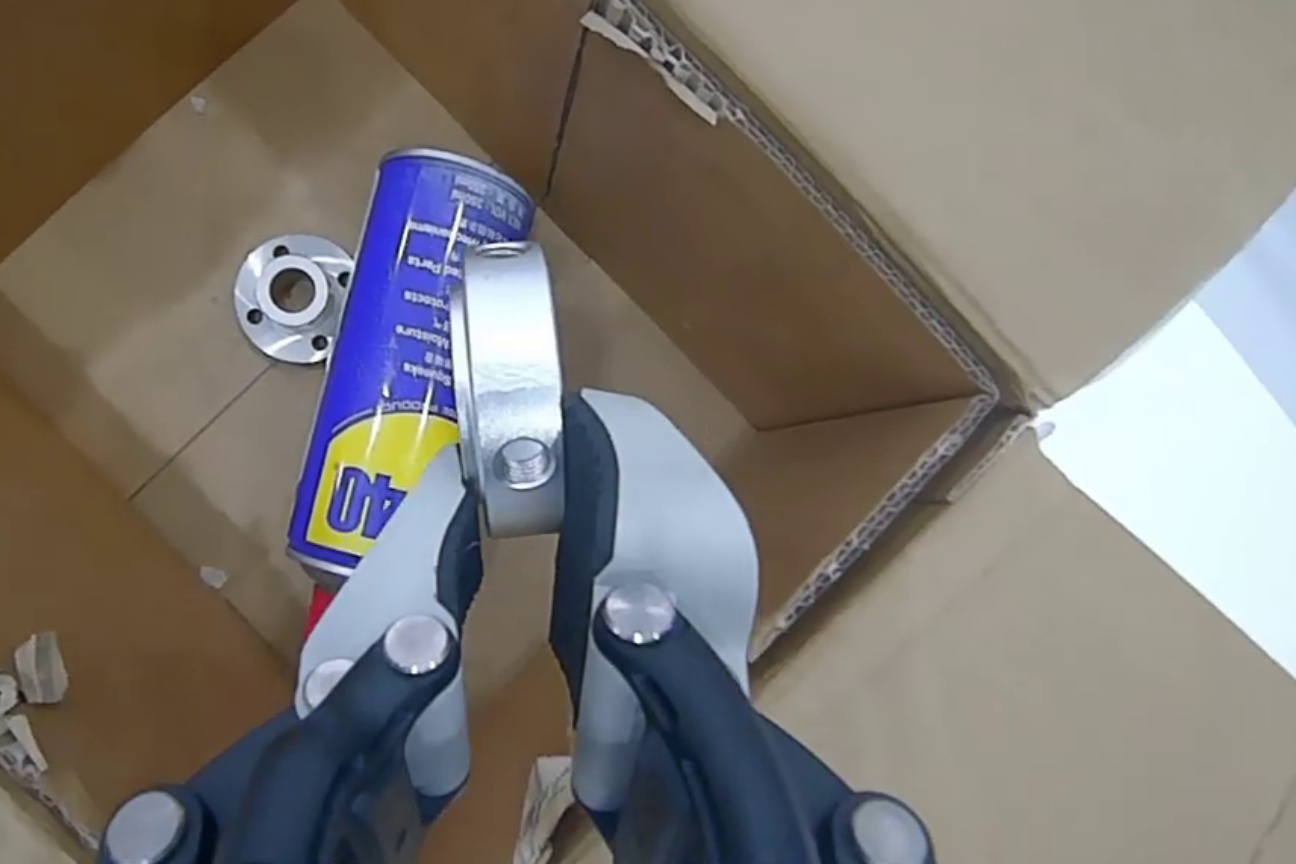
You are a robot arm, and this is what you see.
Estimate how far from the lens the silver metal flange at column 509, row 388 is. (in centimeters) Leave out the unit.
11.5
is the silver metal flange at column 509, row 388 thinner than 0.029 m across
Yes
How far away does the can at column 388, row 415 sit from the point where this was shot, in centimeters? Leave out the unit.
25.6
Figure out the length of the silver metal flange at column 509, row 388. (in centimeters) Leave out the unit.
4.7
